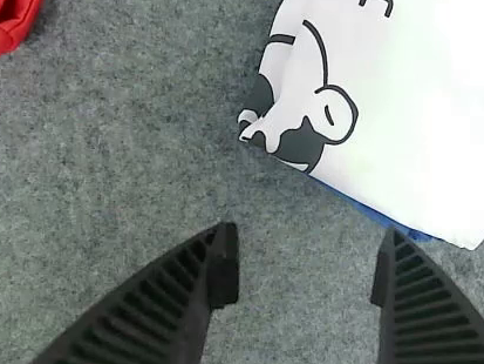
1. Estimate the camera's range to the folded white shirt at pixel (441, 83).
About 25.1 cm.
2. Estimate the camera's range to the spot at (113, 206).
About 27.3 cm.
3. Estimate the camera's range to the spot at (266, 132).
About 23.5 cm.
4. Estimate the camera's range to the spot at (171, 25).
About 27.1 cm.
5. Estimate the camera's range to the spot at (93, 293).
About 27.4 cm.
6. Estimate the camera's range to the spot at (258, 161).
About 28.6 cm.
